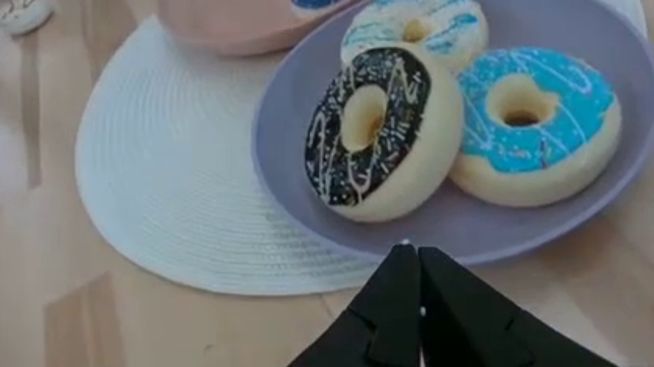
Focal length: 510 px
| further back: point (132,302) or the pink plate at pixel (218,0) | the pink plate at pixel (218,0) |
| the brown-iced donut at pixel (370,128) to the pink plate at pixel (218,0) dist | 23.9 cm |
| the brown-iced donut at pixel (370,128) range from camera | 22.4 cm |
